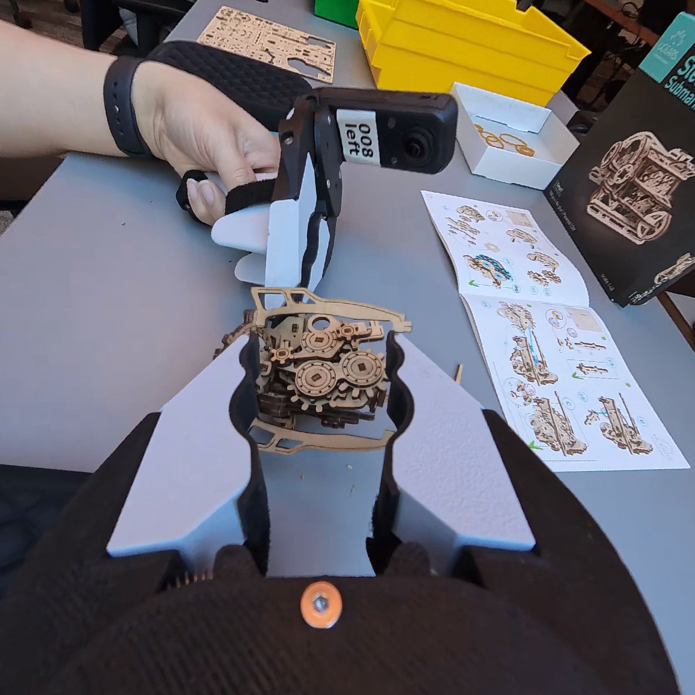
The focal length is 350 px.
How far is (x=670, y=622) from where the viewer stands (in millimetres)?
194

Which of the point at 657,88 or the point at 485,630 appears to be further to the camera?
the point at 657,88

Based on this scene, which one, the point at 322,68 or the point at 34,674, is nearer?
the point at 34,674

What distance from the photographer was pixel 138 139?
0.838ft

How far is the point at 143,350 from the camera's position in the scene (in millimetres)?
199

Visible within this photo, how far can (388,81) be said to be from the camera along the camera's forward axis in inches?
20.52

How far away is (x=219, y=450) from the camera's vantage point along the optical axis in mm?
77

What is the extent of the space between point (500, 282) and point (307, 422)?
0.23 m

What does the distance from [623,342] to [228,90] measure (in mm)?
458

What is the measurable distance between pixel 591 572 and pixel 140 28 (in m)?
1.36

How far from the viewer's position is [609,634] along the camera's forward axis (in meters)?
0.05

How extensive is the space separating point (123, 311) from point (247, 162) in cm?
12.3

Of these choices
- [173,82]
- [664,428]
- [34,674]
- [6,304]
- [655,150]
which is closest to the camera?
[34,674]

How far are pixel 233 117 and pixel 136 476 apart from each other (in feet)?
0.81

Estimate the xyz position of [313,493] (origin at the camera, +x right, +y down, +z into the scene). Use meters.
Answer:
(-0.019, 0.079, 0.180)

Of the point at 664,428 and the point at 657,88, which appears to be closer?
the point at 664,428

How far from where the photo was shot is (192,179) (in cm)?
24.2

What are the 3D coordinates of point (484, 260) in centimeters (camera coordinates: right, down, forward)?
(12.5, -7.9, 33.6)

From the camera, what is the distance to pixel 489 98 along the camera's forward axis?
21.53 inches

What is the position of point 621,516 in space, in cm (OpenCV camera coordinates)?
(17.1, 10.8, 22.5)

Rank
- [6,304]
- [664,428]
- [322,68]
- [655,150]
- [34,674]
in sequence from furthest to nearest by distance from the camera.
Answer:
1. [322,68]
2. [655,150]
3. [664,428]
4. [6,304]
5. [34,674]

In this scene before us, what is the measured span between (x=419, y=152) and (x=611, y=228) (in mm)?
256

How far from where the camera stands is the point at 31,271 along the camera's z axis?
20.7 cm
